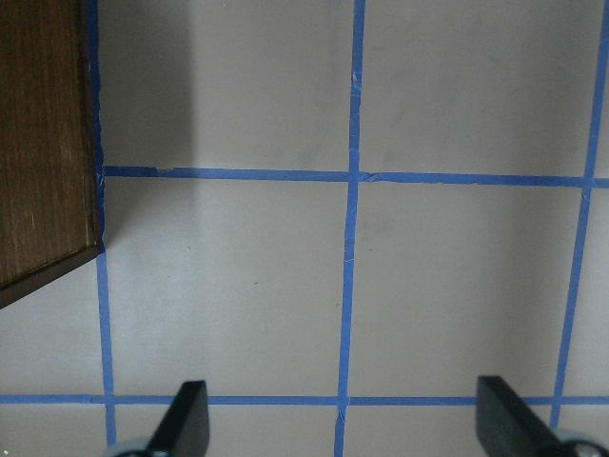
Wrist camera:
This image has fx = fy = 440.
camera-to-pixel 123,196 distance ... 0.428 m
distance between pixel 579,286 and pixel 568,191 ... 0.101 m
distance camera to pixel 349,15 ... 0.409 m
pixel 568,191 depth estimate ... 0.445 m
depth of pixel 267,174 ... 0.431 m
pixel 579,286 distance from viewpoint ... 0.462 m
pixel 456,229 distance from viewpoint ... 0.447 m
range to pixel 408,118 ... 0.427 m
